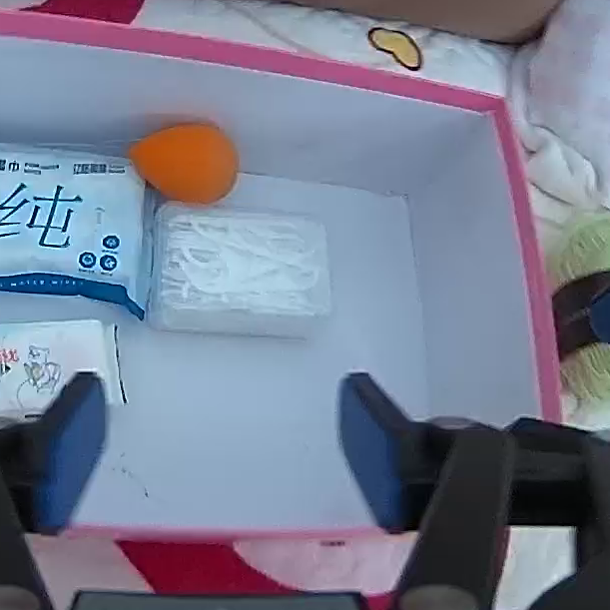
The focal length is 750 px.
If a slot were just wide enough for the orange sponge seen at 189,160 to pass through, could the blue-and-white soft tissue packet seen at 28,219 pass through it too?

no

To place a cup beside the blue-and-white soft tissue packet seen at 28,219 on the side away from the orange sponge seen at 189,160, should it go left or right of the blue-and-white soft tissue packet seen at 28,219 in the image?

left

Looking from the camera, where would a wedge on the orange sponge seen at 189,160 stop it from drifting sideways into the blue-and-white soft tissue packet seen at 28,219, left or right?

left

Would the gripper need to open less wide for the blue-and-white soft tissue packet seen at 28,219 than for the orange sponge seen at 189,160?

no

